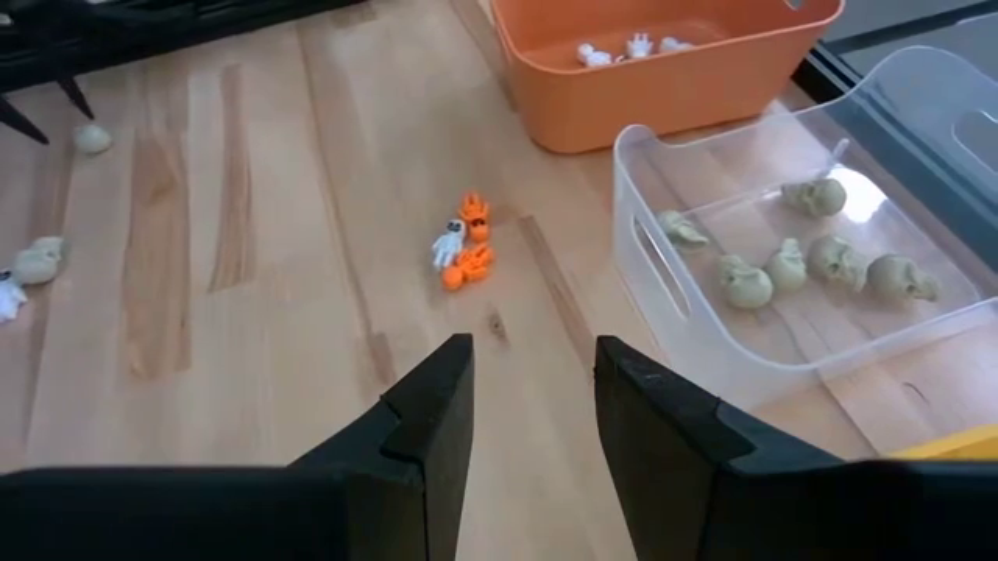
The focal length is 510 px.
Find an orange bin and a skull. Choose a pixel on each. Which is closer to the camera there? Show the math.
Orange bin: at (680, 91), depth ~ 31.0 cm
Skull: at (836, 267), depth ~ 27.2 cm
Compare the depths: 27.2 < 31.0
Answer: skull
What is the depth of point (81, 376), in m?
0.288
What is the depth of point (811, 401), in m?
0.253
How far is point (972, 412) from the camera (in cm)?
24.4
